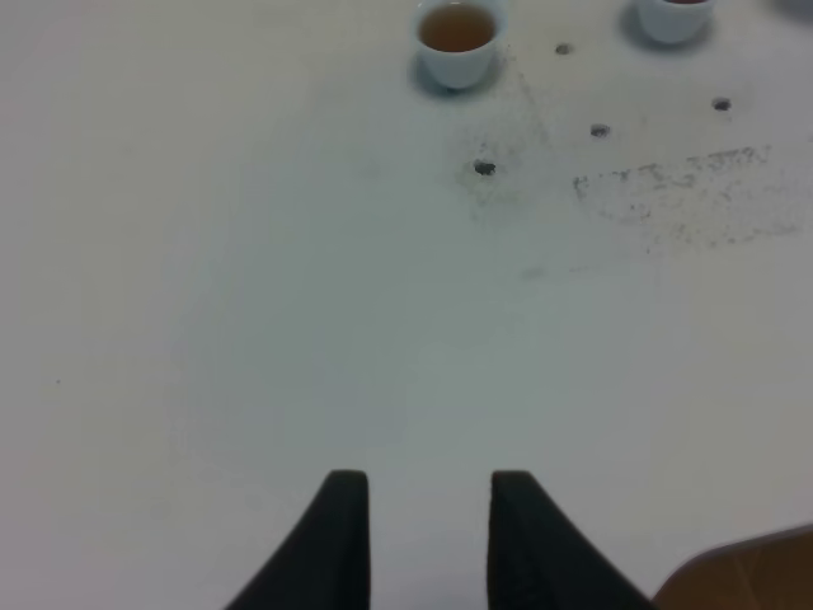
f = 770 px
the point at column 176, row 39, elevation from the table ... 0.0 cm
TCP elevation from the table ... 17.8 cm
